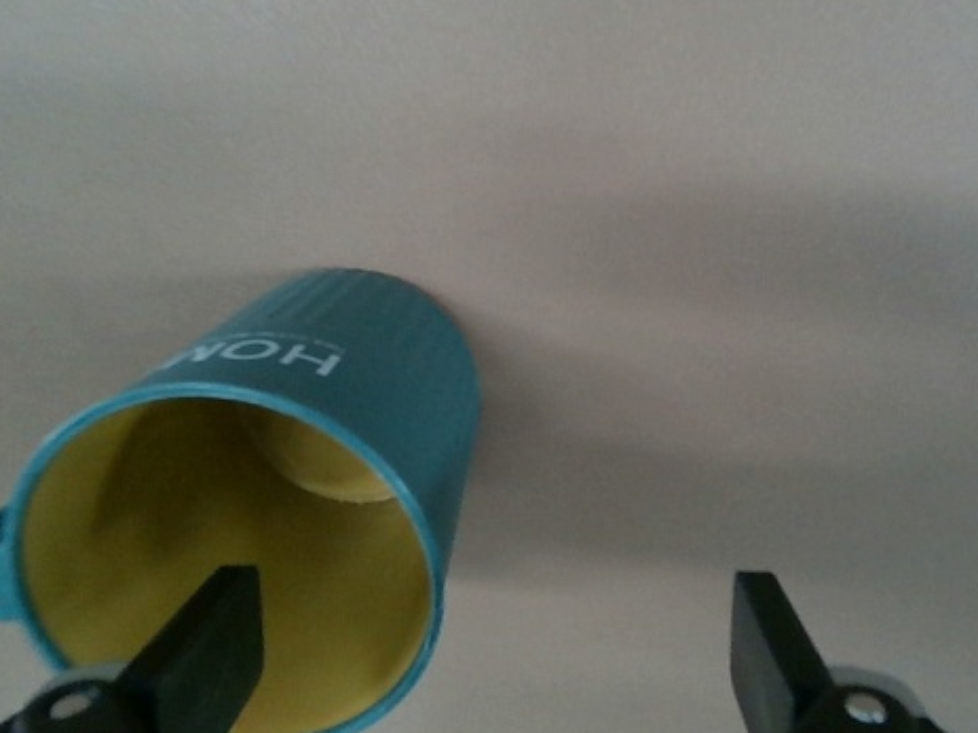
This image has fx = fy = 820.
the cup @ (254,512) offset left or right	left 3 inches
